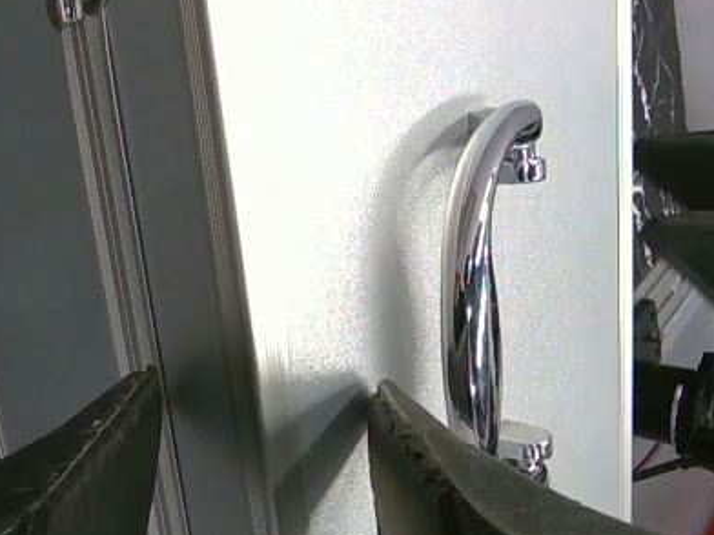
Of the point at (560,24) and the point at (190,495), the camera is closer to the point at (190,495).
When the point at (503,519) and the point at (392,497) are compared by camera distance, the farther is the point at (392,497).
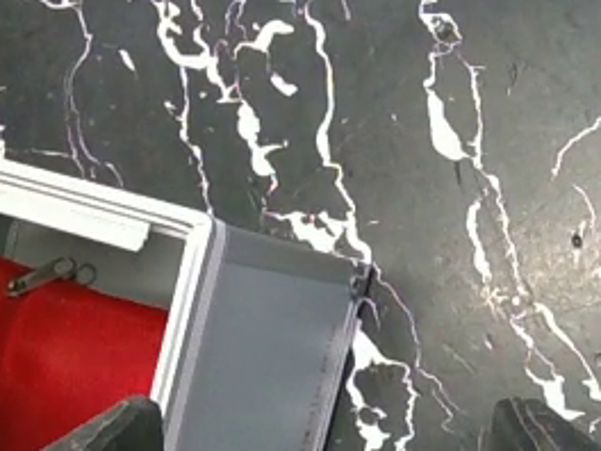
Of the point at (547,445) and the point at (228,35), the camera is closer to the point at (547,445).
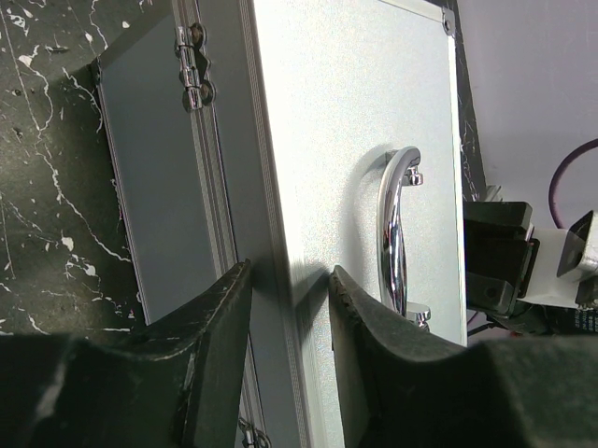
Of the point at (419,39) and the point at (592,204), the camera is closer to the point at (419,39).
